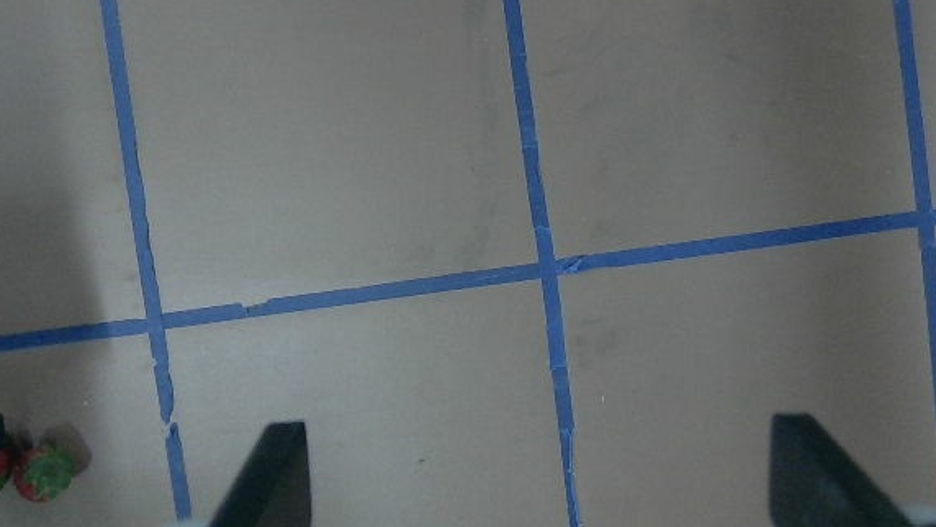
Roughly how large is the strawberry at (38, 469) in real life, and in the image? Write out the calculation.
Real size ~ 3.2 cm
Endpoints: (23, 454), (61, 492)
Apparent size = sqrt((61 - 23)**2 + (492 - 454)**2) = 54 px
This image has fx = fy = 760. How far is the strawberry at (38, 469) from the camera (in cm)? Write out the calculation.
Distance = focal length * real size / apparent size = 760 * 3.2 / 54 = 45.0 cm
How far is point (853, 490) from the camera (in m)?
0.116
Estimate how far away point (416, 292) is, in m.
0.469
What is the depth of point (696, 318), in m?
0.472
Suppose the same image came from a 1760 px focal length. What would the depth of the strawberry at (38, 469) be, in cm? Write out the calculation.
Distance = focal length * real size / apparent size = 1760 * 3.2 / 54 = 104.3 cm
